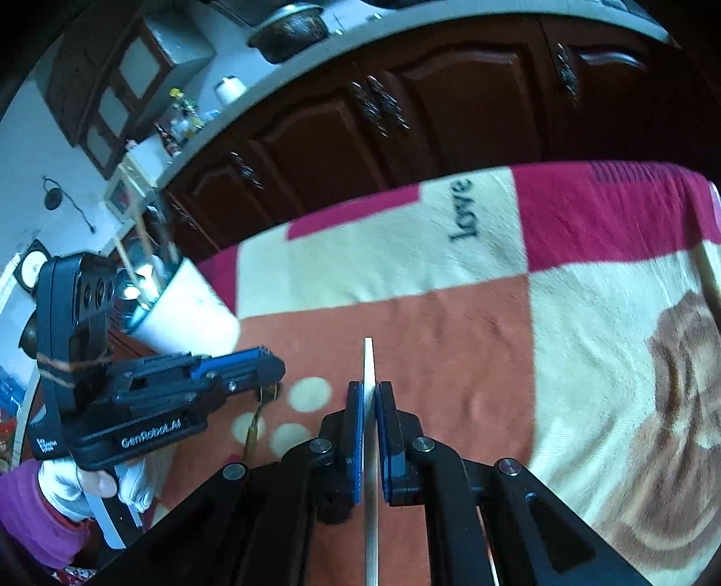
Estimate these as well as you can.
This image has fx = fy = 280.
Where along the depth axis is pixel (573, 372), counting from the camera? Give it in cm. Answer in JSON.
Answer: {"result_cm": 13.5}
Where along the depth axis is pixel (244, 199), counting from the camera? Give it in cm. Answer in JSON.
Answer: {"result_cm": 76.2}
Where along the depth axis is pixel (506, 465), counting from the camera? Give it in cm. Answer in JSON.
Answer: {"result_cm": 6.4}
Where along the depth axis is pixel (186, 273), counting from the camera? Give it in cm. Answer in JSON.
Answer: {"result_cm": 25.2}
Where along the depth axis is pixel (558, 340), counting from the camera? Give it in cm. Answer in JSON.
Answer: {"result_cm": 15.1}
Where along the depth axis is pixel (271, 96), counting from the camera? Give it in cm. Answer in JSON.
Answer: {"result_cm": 46.8}
